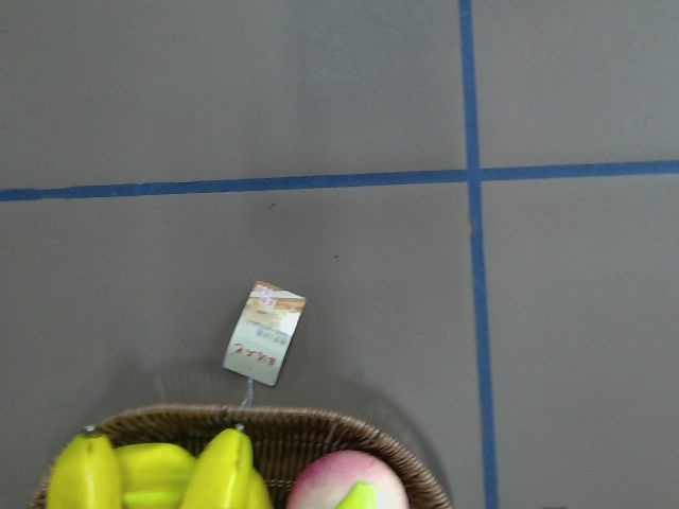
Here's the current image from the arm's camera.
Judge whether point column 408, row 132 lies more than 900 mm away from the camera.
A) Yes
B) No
B
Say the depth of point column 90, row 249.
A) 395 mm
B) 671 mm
A
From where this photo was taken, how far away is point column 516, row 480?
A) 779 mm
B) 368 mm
B
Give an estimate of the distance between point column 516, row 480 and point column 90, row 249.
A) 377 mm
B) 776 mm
A
